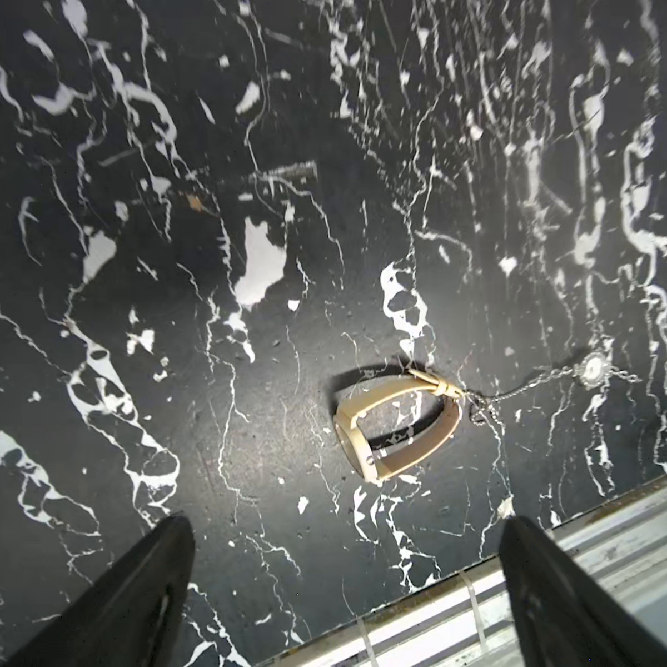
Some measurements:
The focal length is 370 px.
**Question:** What's the approach distance from the fingertips to the beige watch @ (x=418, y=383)?
(A) 19 inches (B) 5 inches (C) 9 inches
**Answer:** B

**Question:** Test item: indicate whether the beige watch is located left or right of the gripper.
(A) right (B) left
**Answer:** A

